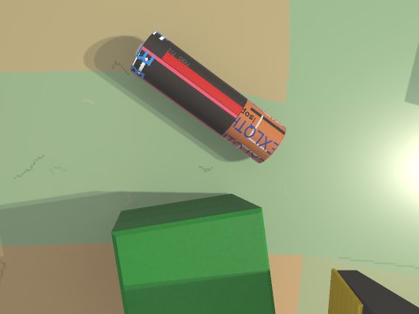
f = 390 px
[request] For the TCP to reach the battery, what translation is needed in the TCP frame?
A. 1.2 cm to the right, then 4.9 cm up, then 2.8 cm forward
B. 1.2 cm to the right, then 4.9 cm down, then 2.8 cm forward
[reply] A
